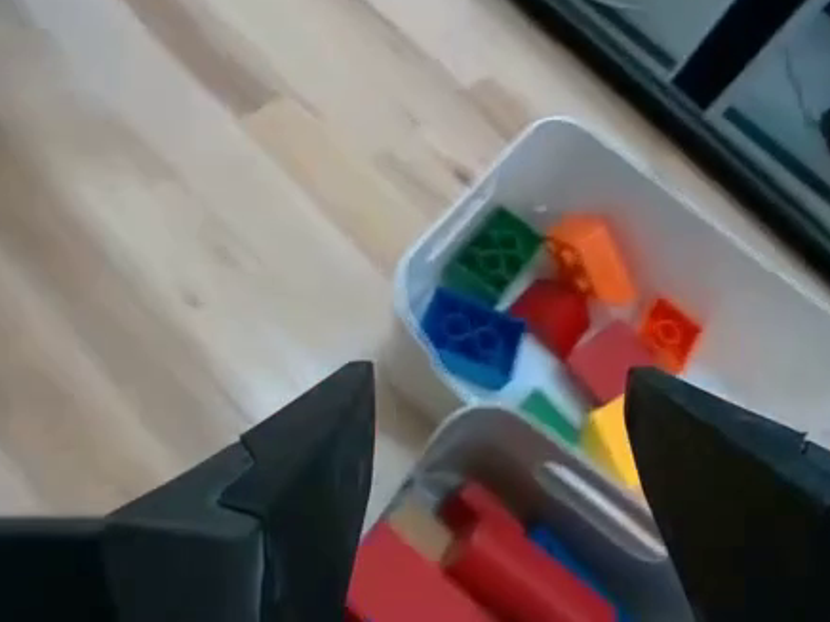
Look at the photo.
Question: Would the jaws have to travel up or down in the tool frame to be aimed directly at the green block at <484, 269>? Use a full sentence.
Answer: In the gripper's own frame, pointing straight at the green block at <484, 269> requires the gripper to move down.

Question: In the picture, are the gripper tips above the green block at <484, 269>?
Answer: No.

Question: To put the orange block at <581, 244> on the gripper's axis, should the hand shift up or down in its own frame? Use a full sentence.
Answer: In the tool frame, the vertical direction toward the orange block at <581, 244> is down.

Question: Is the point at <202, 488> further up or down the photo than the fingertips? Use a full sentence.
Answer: The point at <202, 488> is further down in the photo.

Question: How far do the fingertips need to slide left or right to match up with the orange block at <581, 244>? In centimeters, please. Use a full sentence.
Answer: I need to move sideways to line up with the orange block at <581, 244>, and the move is 5.3 cm right.

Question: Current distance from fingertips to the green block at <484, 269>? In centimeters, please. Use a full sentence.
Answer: Measured from the fingertips, the green block at <484, 269> is 20.1 cm away.

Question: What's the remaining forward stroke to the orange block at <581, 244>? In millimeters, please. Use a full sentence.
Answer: Counting only the direction the gripper points, the orange block at <581, 244> is ahead of the jaw tips by 193 mm.

